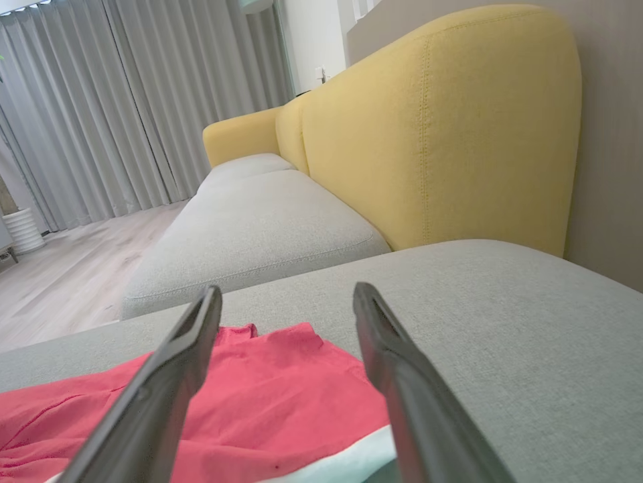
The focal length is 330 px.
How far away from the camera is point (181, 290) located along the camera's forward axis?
1.934 feet

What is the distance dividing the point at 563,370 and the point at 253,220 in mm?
648

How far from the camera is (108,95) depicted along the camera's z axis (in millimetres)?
3085

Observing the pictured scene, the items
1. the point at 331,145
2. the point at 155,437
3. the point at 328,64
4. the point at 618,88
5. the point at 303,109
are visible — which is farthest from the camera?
the point at 328,64

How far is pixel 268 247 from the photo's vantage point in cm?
64.9

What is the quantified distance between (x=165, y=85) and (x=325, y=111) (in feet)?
9.298

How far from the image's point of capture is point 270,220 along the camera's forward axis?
76.1 centimetres

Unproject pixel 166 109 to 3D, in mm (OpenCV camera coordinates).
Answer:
(-1556, -1326, 3242)

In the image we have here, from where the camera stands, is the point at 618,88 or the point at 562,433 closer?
the point at 562,433

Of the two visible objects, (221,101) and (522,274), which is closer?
(522,274)

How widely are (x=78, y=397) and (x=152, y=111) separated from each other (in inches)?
143.75

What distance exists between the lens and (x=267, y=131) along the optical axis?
8.793 ft

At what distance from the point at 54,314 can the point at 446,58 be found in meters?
1.733

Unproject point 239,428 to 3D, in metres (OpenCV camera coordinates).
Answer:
(-0.052, 0.120, 0.197)

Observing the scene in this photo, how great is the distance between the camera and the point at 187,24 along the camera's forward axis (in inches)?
121.83

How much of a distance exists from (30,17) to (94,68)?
0.674 meters

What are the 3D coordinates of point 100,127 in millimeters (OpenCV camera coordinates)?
(-2212, -1158, 3141)

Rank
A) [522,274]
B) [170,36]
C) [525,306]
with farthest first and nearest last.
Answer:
[170,36], [522,274], [525,306]

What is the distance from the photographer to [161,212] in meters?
3.066

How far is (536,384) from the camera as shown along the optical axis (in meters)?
0.233

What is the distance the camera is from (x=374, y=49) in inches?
55.38

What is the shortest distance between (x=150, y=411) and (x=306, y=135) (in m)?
1.529

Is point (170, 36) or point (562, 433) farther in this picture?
point (170, 36)
